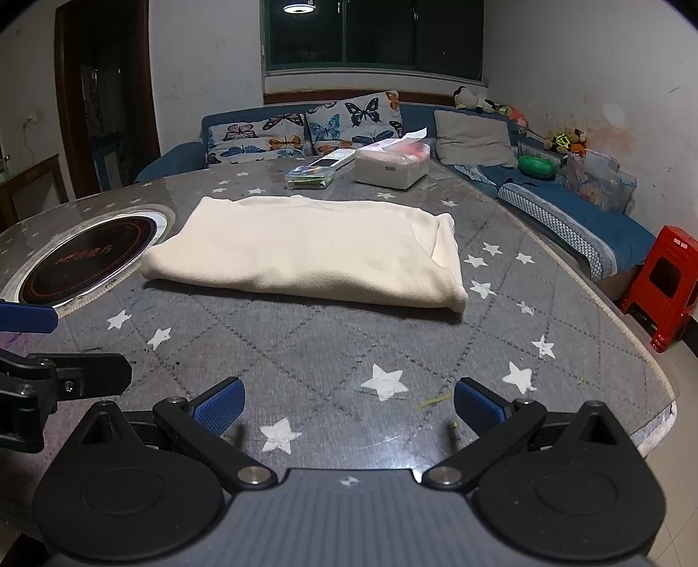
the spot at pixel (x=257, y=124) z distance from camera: 1.76 m
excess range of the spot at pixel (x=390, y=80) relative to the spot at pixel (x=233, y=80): 0.58 m
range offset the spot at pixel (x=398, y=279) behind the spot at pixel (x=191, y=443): 0.17 m
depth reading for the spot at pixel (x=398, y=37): 2.25 m
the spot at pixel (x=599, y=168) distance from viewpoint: 1.36 m
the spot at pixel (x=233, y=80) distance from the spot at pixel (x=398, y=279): 2.27 m
